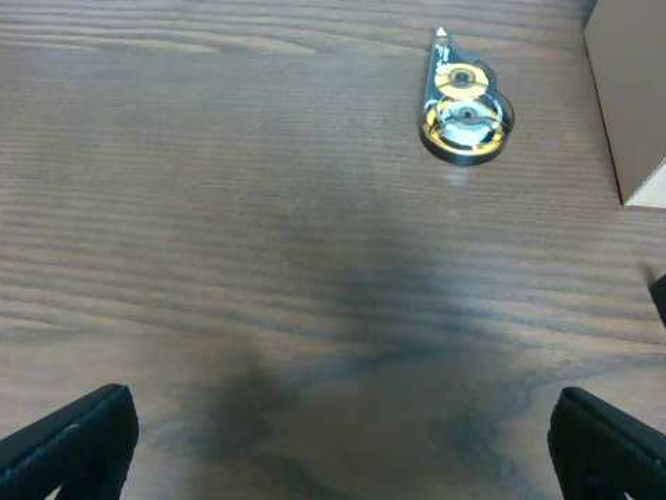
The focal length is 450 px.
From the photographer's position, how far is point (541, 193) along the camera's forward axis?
219 millimetres

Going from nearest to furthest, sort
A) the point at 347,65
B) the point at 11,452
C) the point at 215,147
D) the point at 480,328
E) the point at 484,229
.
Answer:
the point at 11,452
the point at 480,328
the point at 484,229
the point at 215,147
the point at 347,65

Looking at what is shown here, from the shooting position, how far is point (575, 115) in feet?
0.798

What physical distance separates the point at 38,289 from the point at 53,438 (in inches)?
6.26

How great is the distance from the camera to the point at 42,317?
19.6 cm

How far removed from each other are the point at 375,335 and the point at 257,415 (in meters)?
0.056

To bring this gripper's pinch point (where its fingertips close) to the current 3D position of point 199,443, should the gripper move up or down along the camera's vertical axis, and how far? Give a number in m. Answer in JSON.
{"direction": "down", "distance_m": 0.039}

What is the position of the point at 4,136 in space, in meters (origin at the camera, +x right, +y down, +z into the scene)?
(-0.181, -0.062, 0.249)

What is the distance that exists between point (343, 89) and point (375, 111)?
0.99 inches

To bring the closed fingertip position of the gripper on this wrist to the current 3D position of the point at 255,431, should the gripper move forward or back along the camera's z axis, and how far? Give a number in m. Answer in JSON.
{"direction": "forward", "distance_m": 0.076}

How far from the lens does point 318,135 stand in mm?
242

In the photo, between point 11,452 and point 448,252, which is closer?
point 11,452

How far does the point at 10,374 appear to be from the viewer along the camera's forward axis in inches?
7.26

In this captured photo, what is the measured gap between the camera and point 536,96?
0.251 metres

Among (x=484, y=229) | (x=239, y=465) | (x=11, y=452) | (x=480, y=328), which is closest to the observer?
(x=11, y=452)

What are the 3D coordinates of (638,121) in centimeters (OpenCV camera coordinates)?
(14.4, -6.0, 20.8)

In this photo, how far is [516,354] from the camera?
18.1cm

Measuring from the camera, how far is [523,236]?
207 mm

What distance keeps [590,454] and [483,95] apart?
0.196 m

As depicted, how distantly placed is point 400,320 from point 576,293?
0.078m

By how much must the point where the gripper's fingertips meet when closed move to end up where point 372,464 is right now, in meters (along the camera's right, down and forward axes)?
(0.014, 0.044, 0.068)

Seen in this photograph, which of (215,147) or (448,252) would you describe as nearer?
(448,252)

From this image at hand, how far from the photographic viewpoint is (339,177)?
0.228 metres

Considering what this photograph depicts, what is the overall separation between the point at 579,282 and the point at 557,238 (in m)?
0.023

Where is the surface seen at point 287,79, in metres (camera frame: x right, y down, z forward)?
(-0.026, -0.100, 0.264)

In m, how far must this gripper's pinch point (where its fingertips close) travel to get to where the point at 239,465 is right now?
0.090
